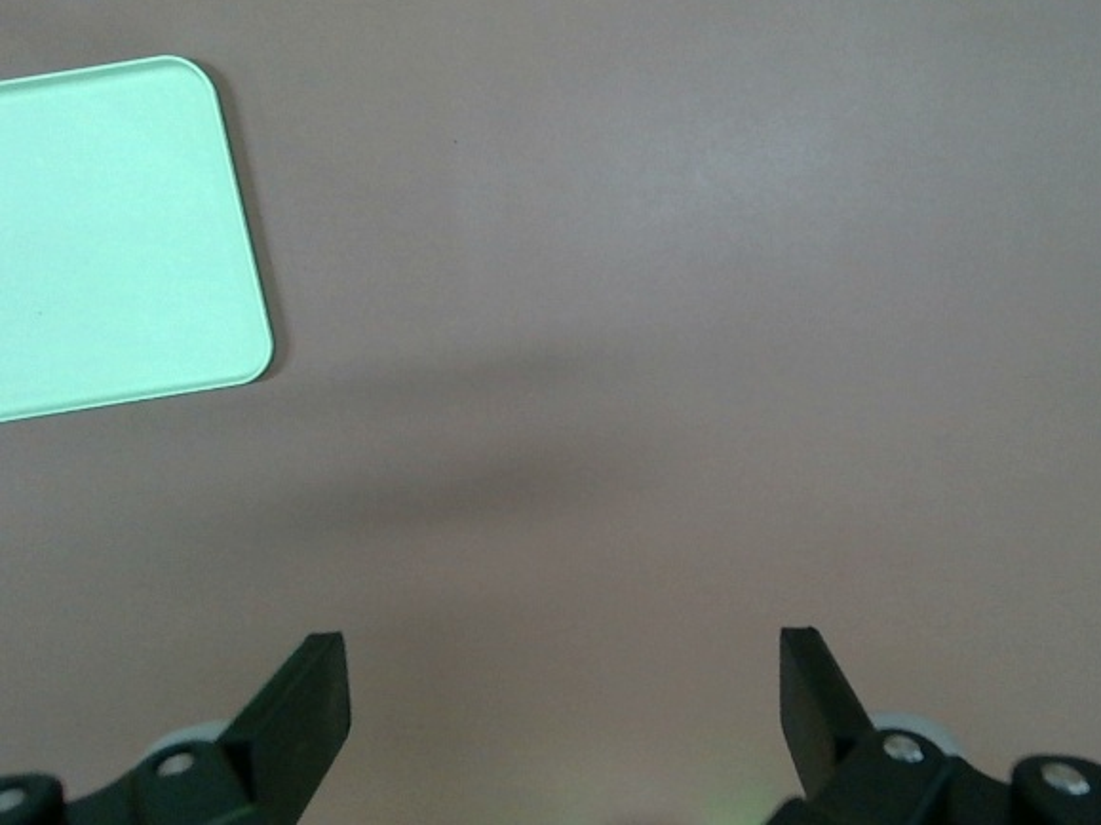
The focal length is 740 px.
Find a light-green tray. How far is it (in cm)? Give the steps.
Position in the image: (128, 272)
Edges: (88, 69), (139, 398)
Apparent size = √((139 − 88)² + (398 − 69)²) = 333 px
True size ≈ 26.7 cm
Distance = focal length × true size ÷ apparent size = 740 × 26.7 ÷ 333 = 59.3 cm
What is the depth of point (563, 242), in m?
0.602
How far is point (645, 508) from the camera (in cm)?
63.7
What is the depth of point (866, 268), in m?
0.604
